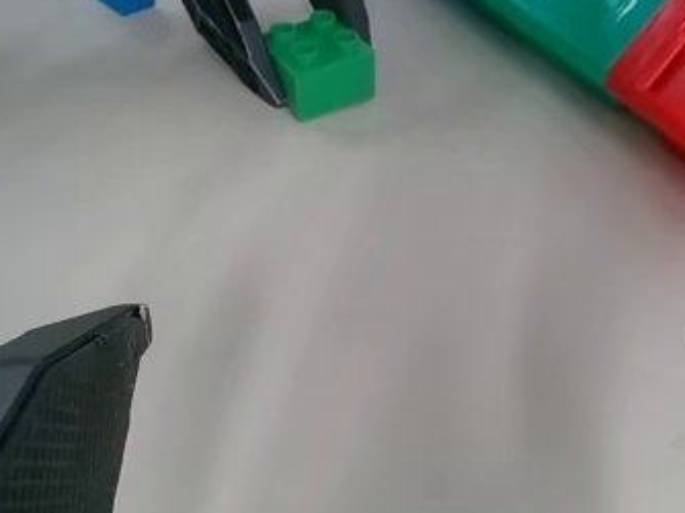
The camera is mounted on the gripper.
measured depth of pixel (372,395) = 0.193 m
pixel (480,228) distance from lens = 0.236 m
foreground pick, pixel (550,370) vs pixel (175,175) = pixel (550,370)
pixel (103,132) depth from viewpoint = 0.266 m
viewer distance to pixel (232,261) = 0.226 m
d(pixel (372,395), pixel (103,132)) = 0.133 m
